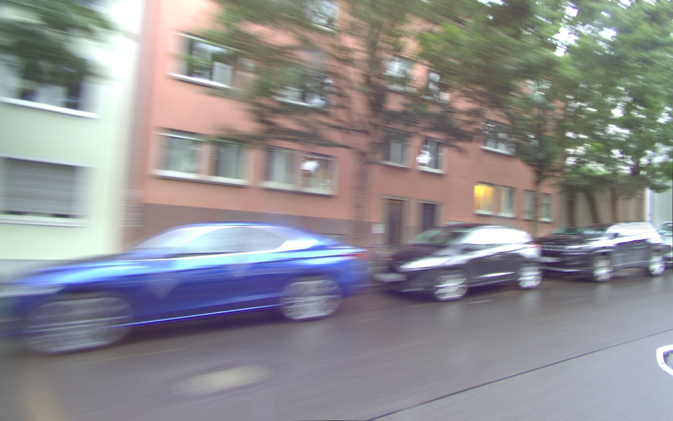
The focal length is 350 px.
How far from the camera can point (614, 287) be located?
743cm

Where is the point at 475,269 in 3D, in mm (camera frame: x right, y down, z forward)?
(2762, 1089, 6966)

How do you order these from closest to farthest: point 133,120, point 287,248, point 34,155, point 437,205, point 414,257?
1. point 287,248
2. point 414,257
3. point 34,155
4. point 133,120
5. point 437,205

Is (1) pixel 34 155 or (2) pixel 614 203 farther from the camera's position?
(2) pixel 614 203

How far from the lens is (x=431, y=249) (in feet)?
22.1

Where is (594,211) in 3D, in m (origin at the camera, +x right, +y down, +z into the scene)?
(14.47, -0.11, 19.54)

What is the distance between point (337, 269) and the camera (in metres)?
5.43

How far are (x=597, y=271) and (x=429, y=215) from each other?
6.74 metres

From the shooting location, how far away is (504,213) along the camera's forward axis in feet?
53.9

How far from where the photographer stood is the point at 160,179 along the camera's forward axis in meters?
10.1

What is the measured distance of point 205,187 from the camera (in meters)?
10.7

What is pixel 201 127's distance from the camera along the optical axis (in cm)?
1065

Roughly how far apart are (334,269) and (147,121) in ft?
26.1

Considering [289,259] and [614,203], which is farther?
[614,203]

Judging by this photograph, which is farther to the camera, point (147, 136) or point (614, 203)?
point (614, 203)

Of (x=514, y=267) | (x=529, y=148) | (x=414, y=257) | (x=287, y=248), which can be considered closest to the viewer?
(x=287, y=248)

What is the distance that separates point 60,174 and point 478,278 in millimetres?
10671

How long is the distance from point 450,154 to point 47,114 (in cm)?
1393

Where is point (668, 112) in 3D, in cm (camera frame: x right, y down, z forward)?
(1254, -369, 1316)

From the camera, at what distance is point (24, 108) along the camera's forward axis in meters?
8.62

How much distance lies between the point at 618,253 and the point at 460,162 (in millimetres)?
7288

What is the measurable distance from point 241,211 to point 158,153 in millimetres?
2908

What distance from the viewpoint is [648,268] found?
983 centimetres
